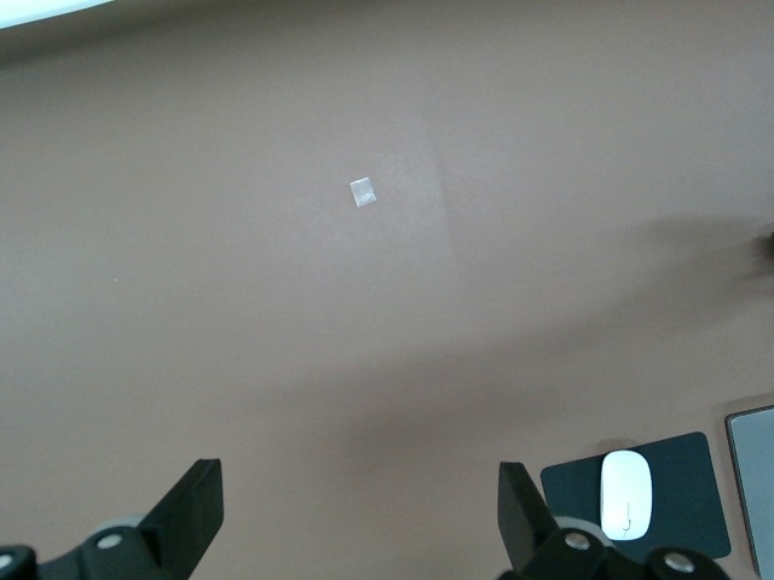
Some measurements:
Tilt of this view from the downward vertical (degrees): 4
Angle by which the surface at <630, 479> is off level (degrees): 5
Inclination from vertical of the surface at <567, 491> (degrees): 89
